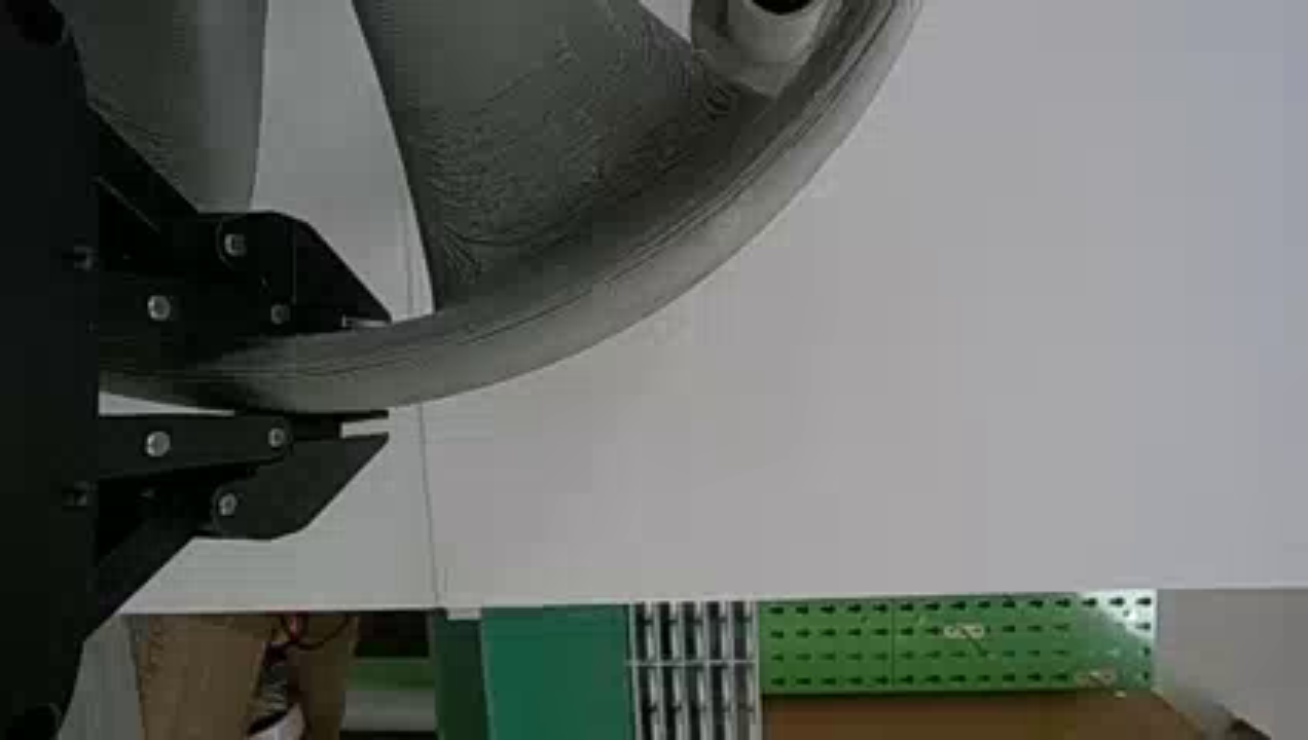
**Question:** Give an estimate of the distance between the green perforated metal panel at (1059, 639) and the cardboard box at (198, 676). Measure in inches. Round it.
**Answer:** About 55 in.

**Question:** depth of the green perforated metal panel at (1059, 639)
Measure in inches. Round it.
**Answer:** About 49 in.

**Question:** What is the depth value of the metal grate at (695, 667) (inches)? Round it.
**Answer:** About 44 in.

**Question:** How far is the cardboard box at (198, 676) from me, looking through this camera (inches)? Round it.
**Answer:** About 30 in.

